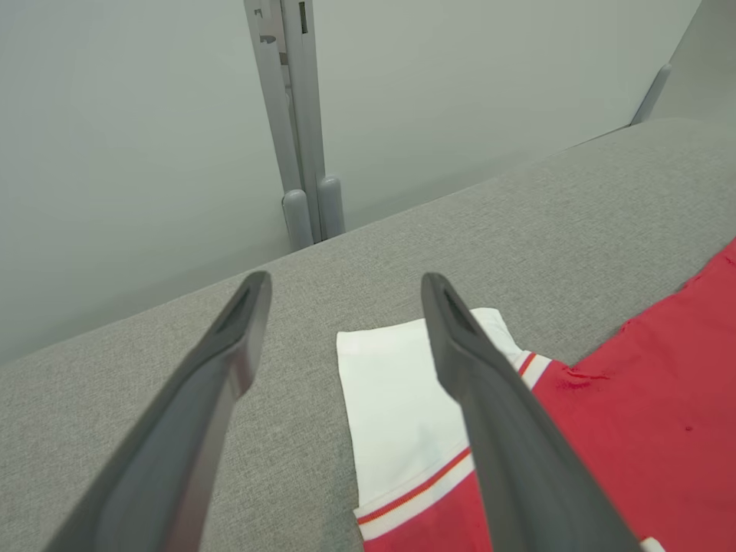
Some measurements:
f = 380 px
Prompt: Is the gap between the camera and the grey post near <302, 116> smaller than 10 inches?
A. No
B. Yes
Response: A

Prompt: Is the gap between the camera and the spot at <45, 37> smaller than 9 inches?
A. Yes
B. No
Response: B

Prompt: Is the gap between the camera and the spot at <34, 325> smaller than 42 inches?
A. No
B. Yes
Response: B

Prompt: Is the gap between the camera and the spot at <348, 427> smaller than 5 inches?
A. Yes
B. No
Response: B

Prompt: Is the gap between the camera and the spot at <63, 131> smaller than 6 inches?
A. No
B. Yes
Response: A

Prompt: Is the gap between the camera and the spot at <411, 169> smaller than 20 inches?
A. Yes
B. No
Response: B

